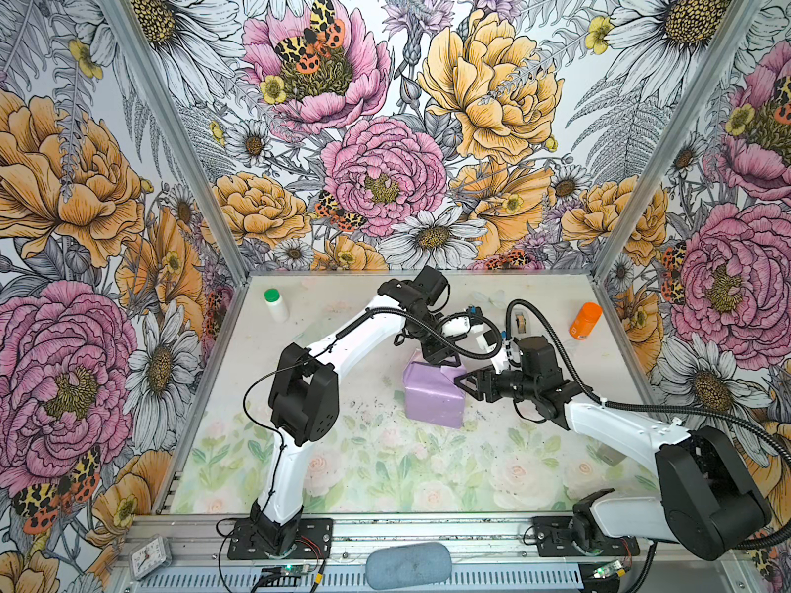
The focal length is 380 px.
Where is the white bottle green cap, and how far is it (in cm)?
(275, 302), 105.5 cm
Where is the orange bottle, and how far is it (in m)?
(587, 317), 1.018 m
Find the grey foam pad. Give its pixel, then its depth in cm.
(421, 563), 69.7 cm
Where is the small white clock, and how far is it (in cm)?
(154, 555), 71.5 cm
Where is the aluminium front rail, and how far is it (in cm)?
(152, 538), 73.3 cm
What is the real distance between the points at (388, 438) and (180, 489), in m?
0.463
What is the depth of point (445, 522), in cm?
78.7
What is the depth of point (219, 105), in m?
0.885
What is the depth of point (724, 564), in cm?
72.8
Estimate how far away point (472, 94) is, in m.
0.877
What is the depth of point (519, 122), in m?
0.921
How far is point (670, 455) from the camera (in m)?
0.445
